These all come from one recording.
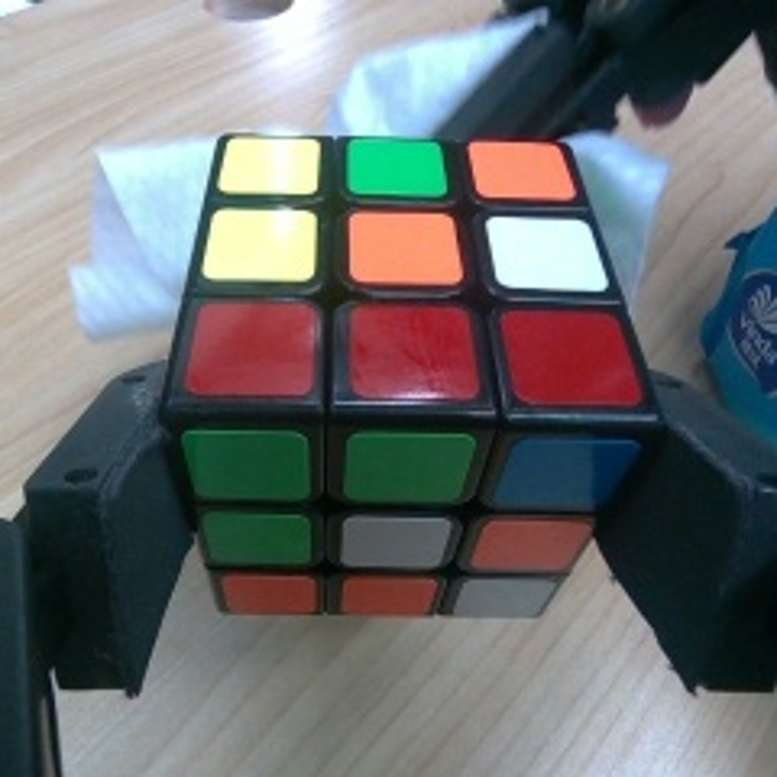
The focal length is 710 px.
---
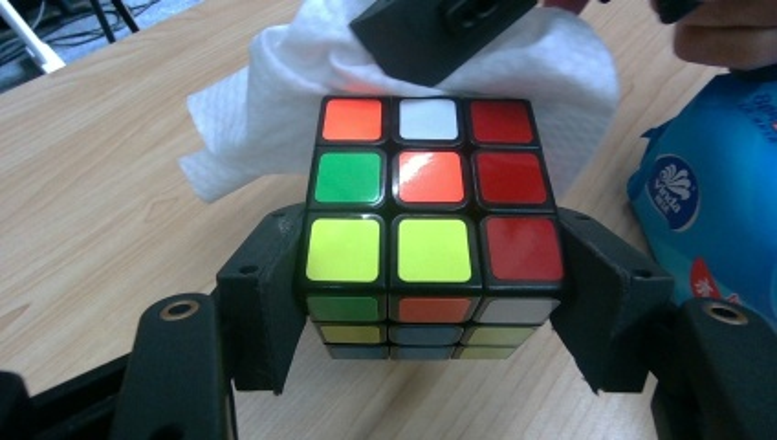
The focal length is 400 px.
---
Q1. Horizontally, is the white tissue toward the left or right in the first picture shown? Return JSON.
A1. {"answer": "left"}

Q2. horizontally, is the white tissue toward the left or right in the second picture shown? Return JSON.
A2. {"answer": "right"}

